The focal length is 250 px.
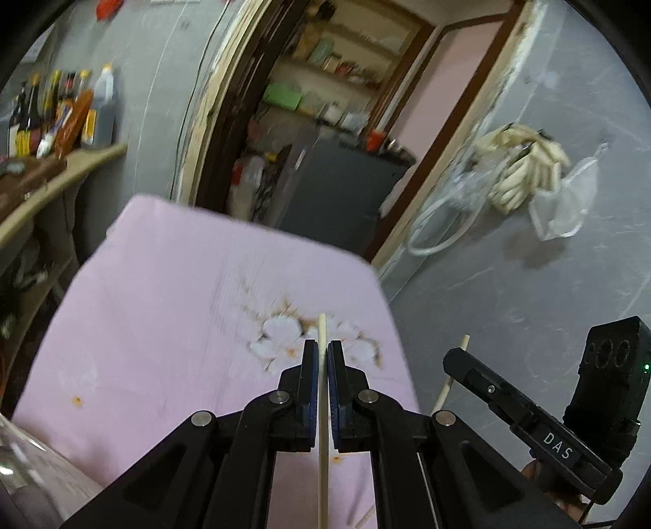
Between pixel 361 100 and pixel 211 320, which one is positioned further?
pixel 361 100

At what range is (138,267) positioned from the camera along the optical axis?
0.874 ft

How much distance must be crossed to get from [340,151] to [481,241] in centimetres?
65.4

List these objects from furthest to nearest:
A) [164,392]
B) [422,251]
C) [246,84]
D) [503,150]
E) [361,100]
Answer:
1. [361,100]
2. [246,84]
3. [422,251]
4. [503,150]
5. [164,392]

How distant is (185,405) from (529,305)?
2.199ft

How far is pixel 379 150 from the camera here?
1.06m

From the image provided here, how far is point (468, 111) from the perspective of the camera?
1.779 feet

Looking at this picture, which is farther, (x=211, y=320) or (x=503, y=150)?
(x=503, y=150)

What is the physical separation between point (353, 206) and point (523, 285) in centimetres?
82.5

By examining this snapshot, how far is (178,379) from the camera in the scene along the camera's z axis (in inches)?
8.20

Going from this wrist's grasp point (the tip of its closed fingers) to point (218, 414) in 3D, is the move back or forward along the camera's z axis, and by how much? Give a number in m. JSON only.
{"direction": "forward", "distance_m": 0.073}

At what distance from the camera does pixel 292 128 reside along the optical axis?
1.58 meters

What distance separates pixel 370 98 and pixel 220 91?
5.040ft

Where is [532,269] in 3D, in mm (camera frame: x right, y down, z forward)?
(511, -35, 446)

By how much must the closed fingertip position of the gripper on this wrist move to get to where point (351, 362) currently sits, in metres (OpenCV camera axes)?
(0.040, 0.070, 0.192)

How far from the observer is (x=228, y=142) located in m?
1.17

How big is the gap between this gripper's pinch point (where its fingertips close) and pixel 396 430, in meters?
0.07

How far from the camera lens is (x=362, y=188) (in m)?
1.06

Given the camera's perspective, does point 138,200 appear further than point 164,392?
Yes

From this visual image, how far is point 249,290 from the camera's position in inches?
13.30

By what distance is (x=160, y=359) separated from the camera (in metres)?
0.21

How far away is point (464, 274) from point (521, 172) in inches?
13.80

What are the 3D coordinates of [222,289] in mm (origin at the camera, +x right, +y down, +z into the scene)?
(-132, 7, 317)

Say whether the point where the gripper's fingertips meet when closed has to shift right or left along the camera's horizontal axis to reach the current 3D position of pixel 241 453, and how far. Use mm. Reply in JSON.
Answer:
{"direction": "left", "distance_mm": 21}

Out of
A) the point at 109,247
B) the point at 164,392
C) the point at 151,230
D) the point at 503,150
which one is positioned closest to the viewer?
the point at 164,392

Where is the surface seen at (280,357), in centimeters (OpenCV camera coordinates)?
(-4.8, 8.7, 28.5)

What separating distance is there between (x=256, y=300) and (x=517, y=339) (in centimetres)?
57.6
